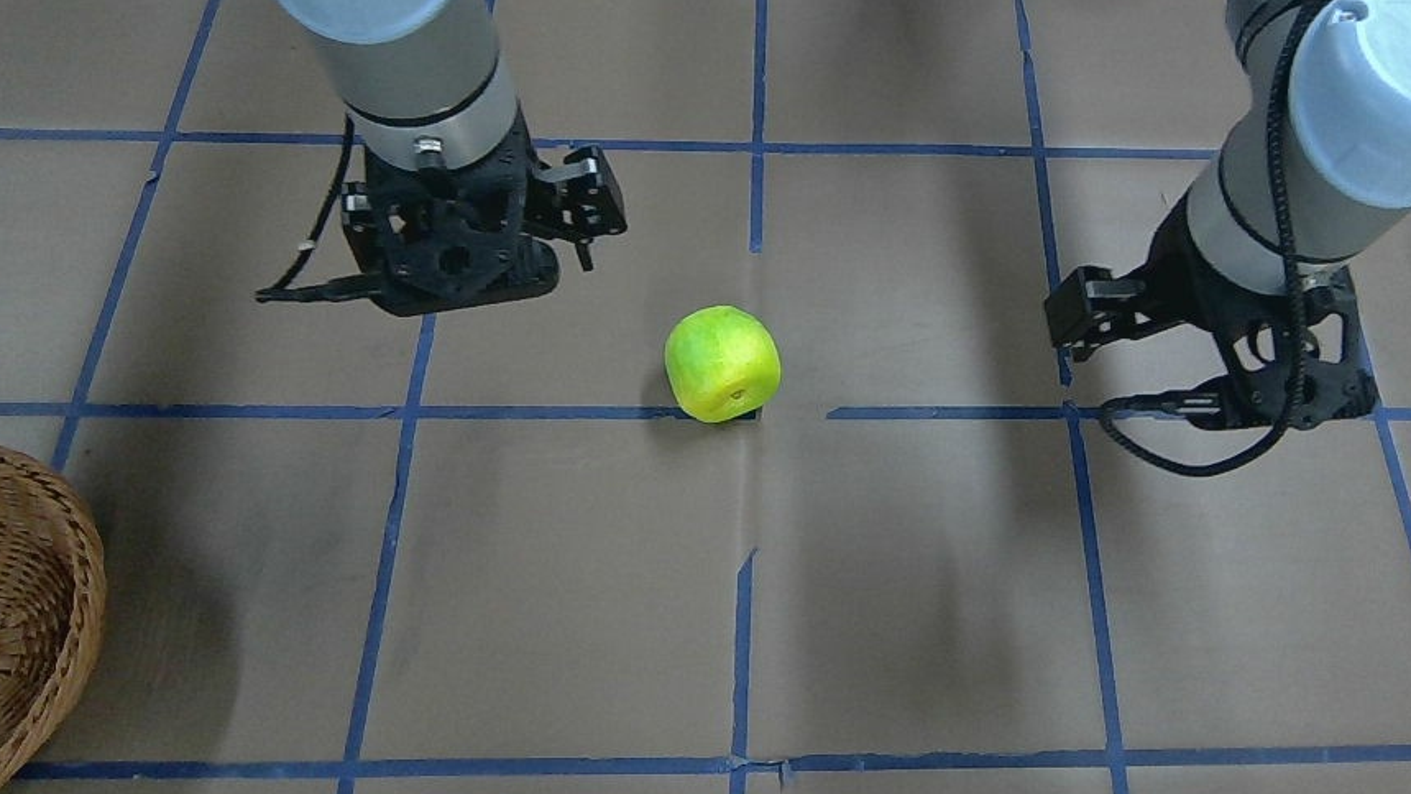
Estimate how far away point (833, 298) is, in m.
0.903
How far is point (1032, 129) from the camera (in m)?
0.991
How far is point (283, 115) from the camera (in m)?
0.957
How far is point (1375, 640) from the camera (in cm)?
79.4
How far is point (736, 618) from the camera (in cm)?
77.7
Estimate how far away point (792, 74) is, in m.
1.008
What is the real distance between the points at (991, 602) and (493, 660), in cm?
33.7
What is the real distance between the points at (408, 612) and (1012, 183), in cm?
56.3
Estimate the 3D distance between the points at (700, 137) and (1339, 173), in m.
0.633
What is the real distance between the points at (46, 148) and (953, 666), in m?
0.829
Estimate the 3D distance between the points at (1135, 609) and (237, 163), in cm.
78.4
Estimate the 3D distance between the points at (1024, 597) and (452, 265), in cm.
46.6
